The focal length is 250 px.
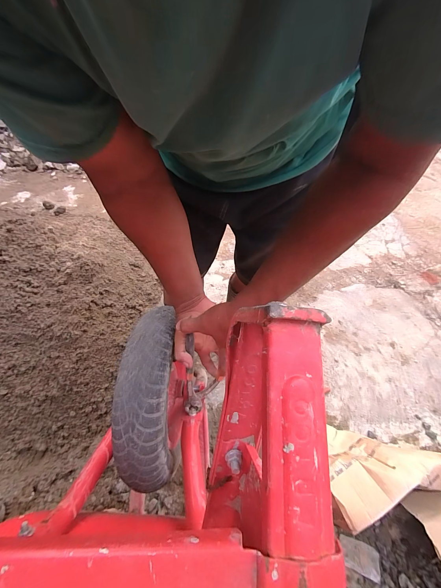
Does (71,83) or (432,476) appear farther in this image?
(432,476)

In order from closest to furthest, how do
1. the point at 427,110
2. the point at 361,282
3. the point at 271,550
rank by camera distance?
1. the point at 271,550
2. the point at 427,110
3. the point at 361,282

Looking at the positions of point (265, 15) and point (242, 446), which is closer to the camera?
point (265, 15)

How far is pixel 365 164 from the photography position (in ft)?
0.792

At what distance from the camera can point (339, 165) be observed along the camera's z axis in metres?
0.259

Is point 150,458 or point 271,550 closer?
point 271,550

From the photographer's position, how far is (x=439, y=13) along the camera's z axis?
5.17 inches

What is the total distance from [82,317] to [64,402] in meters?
0.275

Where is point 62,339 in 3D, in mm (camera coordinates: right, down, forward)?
(-527, 152, 819)

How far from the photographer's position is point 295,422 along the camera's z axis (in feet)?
0.429

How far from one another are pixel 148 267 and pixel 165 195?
857mm

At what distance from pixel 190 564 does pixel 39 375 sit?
91.6 cm

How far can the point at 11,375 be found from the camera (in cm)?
79.8

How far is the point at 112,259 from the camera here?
1082 mm

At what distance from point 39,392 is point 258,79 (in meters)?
0.984

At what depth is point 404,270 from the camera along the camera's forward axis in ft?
3.961

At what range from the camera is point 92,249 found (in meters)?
1.054

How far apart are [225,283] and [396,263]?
87.4 cm

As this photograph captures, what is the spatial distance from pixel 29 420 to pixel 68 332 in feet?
0.943

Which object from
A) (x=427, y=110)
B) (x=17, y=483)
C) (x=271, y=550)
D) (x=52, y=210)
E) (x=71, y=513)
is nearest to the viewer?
(x=271, y=550)

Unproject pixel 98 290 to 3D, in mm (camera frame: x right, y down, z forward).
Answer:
(-463, -14, 932)

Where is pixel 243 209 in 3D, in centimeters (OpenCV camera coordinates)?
(4.5, -16.4, 47.7)

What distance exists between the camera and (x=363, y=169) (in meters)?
0.241
